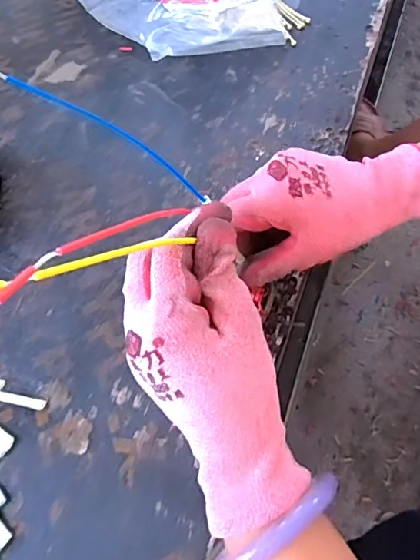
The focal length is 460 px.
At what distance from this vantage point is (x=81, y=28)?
20.90 inches

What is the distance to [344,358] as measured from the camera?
89.9 cm

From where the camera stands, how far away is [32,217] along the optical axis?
0.451 m

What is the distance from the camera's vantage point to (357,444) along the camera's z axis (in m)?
0.863

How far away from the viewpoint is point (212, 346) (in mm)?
237

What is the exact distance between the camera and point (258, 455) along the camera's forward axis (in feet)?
0.803

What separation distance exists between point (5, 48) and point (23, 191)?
0.718 ft

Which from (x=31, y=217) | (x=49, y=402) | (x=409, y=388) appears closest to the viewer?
(x=49, y=402)

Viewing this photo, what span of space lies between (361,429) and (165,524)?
600 mm

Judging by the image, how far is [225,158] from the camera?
1.400 feet

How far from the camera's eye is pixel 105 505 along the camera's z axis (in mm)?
365

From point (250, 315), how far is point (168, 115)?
28.6 cm

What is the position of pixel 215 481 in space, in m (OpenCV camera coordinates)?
(0.008, 0.087, 0.257)

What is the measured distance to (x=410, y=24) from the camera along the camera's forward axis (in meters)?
1.060

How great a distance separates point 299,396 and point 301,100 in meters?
0.604

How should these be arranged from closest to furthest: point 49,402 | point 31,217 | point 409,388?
point 49,402, point 31,217, point 409,388

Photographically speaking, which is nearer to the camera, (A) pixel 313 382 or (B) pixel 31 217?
(B) pixel 31 217

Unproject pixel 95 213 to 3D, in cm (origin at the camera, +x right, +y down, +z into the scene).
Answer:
(-9.9, -7.0, 43.6)

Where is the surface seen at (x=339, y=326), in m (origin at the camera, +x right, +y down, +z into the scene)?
(0.261, 0.073, 0.918)

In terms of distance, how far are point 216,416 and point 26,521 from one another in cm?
19.3

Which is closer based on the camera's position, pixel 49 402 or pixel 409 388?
pixel 49 402

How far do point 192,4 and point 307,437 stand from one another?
72.6 centimetres
